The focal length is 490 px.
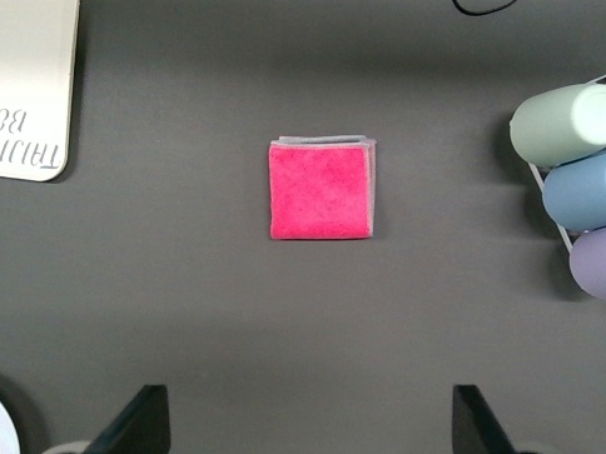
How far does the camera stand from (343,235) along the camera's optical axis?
1.886ft

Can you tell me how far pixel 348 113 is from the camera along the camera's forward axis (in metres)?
0.581

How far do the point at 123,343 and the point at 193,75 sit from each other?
1.143 ft

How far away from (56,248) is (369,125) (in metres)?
0.424

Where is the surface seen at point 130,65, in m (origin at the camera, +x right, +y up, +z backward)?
(-0.211, 0.199, -0.609)

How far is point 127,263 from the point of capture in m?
0.624

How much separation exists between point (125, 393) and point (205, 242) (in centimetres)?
22.5

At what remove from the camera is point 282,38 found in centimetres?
58.6

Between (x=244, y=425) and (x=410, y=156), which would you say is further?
(x=244, y=425)

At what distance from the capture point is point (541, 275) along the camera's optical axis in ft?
1.855

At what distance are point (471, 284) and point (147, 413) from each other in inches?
19.84

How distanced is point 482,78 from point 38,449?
73.9 centimetres

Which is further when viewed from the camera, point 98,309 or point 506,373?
point 98,309

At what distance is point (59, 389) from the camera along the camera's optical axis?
2.117 feet

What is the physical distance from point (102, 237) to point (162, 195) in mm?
95

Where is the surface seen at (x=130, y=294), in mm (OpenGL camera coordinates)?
(-217, -86, -626)

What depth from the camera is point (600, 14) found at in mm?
542

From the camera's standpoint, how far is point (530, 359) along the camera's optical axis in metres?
0.572

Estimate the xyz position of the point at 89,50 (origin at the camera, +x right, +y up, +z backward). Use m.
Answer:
(-0.263, 0.218, -0.614)

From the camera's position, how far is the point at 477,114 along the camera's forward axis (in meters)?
0.564
